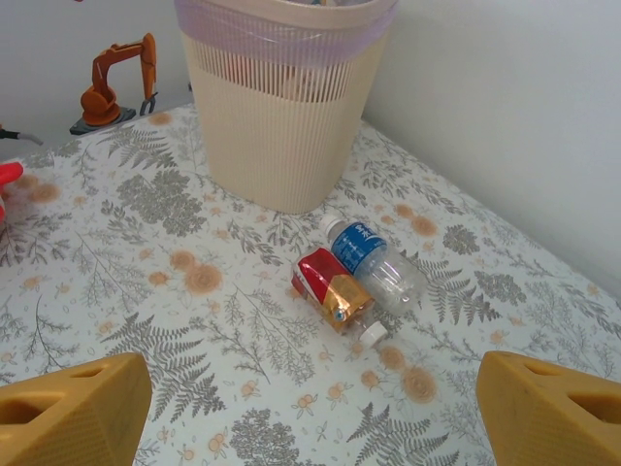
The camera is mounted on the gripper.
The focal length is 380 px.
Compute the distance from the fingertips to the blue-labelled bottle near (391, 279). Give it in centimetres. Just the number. 37.6
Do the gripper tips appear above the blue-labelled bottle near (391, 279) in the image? no
